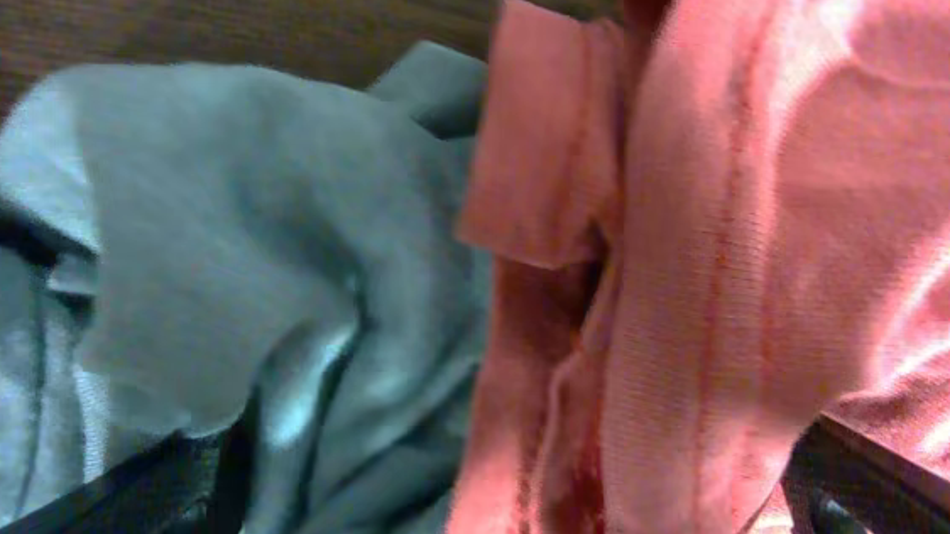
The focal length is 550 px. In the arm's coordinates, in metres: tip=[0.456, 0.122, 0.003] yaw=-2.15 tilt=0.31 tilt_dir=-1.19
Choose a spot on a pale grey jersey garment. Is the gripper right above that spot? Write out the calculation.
Pale grey jersey garment: pixel (239, 191)
Going straight down, the gripper lands at: (511, 438)
Offset right in the picture ≈ -0.038 m
Offset up in the picture ≈ 0.044 m
Picture right, in the arm's axes = (cos(yaw), sin(yaw)) = (cos(-2.15), sin(-2.15)) = (-0.547, -0.837)
Picture up, in the arm's axes = (-sin(yaw), cos(yaw)) = (0.837, -0.547)
Move = offset right × picture right + offset up × picture up = -0.038 × (-0.547, -0.837) + 0.044 × (0.837, -0.547) = (0.058, 0.008) m
New position = tip + move = (0.456, 0.122) + (0.058, 0.008) = (0.514, 0.130) m
Length of the move = √(0.058² + 0.008²) = 0.059 m
Lined up (within 0.02 m)? 0.059 ≥ 0.02, so no
